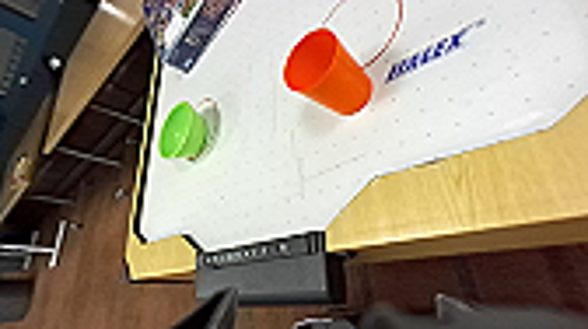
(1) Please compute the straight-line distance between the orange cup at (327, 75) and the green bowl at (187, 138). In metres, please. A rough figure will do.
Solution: 0.32 m.
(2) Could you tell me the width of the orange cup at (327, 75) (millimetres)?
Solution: 54 mm.
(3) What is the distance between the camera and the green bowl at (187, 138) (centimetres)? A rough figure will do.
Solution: 53 cm.
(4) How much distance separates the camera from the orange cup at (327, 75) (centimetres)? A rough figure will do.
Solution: 30 cm.
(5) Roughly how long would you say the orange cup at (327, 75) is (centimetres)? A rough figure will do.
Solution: 10 cm.
